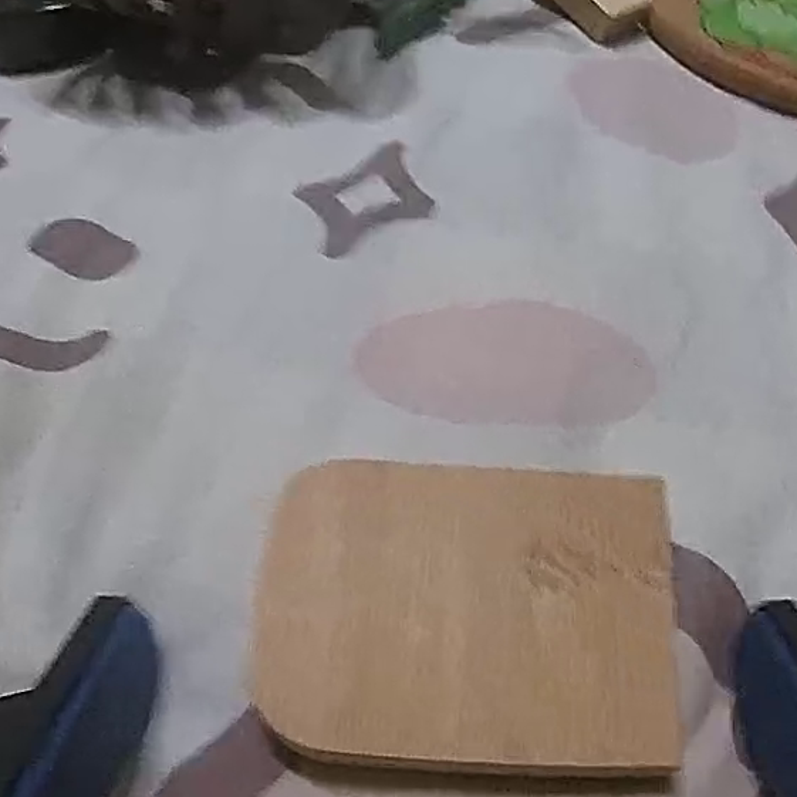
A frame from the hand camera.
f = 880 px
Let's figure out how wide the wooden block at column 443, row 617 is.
5.3 centimetres.
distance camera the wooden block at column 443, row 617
10.7 centimetres.
